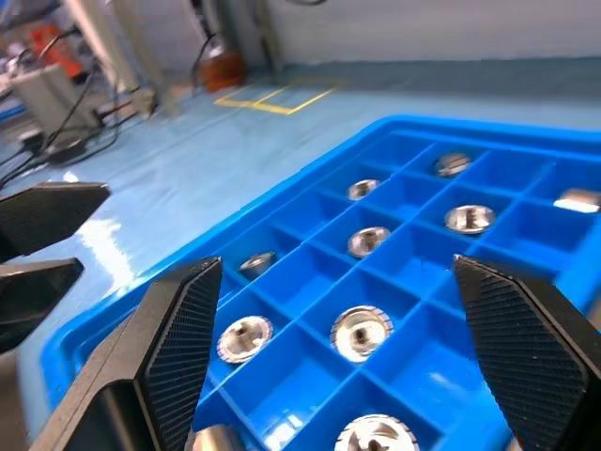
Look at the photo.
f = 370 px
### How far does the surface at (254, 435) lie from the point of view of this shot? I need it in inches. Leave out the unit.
6.7

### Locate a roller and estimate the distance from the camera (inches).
(359, 331), 8.1 inches

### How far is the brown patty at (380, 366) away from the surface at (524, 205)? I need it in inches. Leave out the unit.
Not in view.

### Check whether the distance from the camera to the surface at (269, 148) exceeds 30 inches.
No.

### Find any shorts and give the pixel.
Shorts not found.

